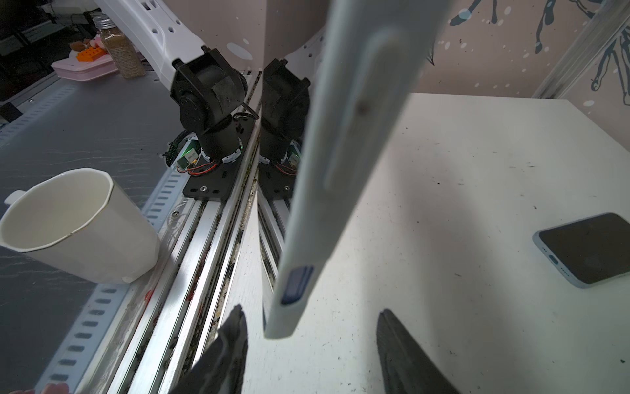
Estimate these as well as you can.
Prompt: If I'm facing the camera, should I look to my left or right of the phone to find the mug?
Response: right

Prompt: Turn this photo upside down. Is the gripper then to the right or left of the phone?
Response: right

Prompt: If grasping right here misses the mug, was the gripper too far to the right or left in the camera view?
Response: right

